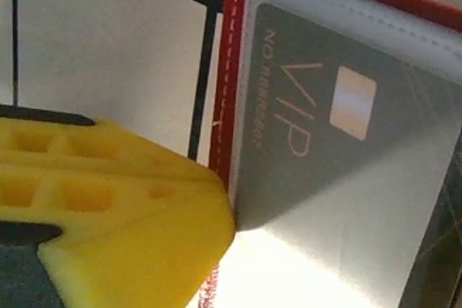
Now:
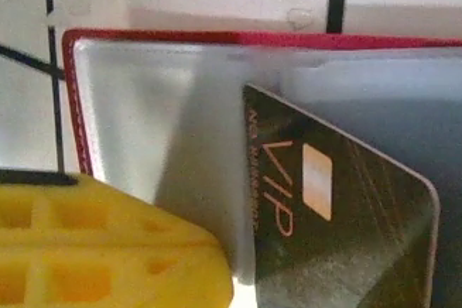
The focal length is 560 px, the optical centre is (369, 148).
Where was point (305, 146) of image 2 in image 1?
moved
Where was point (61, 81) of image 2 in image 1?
[220, 11]
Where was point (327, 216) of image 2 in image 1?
moved
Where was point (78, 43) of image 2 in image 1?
out of view
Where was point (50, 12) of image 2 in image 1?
out of view
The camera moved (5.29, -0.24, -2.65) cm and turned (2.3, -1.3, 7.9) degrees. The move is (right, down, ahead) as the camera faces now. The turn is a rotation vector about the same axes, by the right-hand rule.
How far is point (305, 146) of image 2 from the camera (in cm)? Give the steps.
In image 1: it moved, so can't triangulate
Depth by eye ≈ 9.3 cm
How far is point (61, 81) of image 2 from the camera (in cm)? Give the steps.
In image 1: (220, 11)
Lens distortion: small
Corrected for the turn = (220, 11) rotated by (-2.3, 1.3, -7.9) degrees = (219, 56)
Disparity in x = 219 - 61 = 158 px
Pixels from centre = 219 - 369 = -150 px
Depth = (focal length · move right - pixels from centre · move ahead) / disparity = (560 · 5.29 - (-150) · (-2.65)) / 158 = (2962.4 - 397.5) / 158 = 2564.9 / 158 = 16.2 cm
